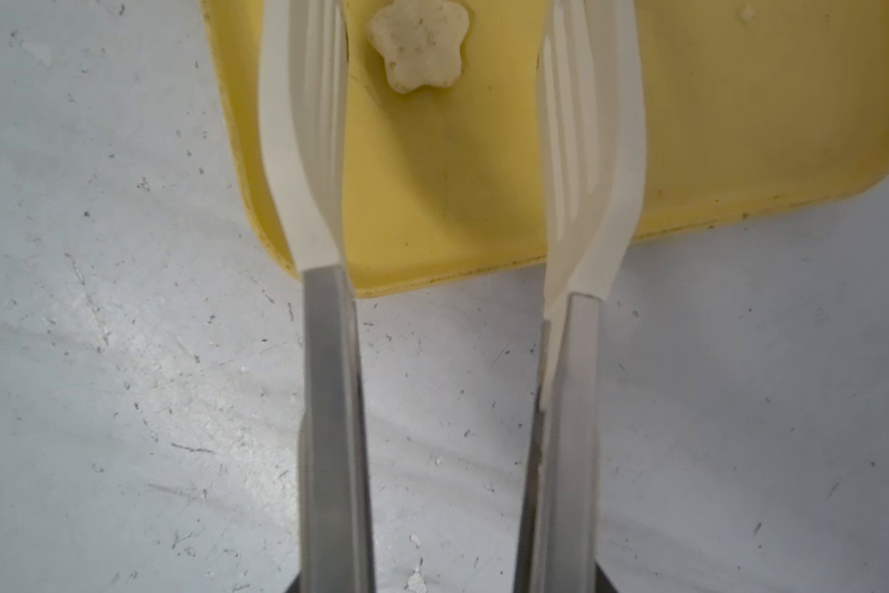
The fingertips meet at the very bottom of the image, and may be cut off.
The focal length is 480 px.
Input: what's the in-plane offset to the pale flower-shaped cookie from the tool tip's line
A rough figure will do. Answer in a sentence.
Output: It needs 1 centimeter left and 9 centimeters up.
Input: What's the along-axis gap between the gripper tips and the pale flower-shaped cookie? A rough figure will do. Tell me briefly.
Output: 10 centimeters or so.
